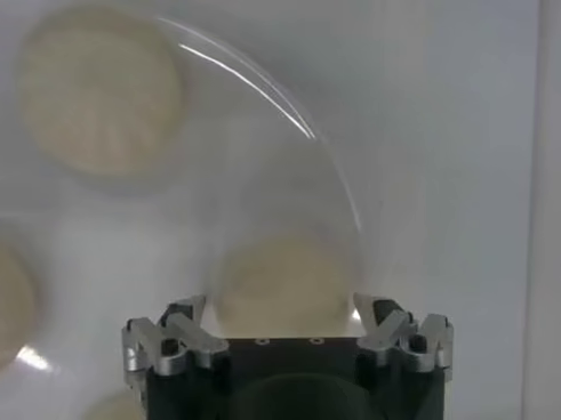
Pixel 253,21 lies at roughly 9.5 inches from the camera.
A string stretched from pixel 477,345 to pixel 57,388 would measure 12.2 inches.
The camera is separated from pixel 526,94 by 12.6 inches.
Taking depth into account, pixel 239,143 and pixel 253,21 are 3.1 inches apart.
The z-distance from the camera to pixel 57,388 is 9.2 inches.
Depth-wise, pixel 477,345 exceeds pixel 57,392 by 2.9 inches.
The distance between the camera and pixel 186,198 comes out to 8.9 inches.
Along the camera's viewing axis, pixel 239,143 is 9.2 inches out.
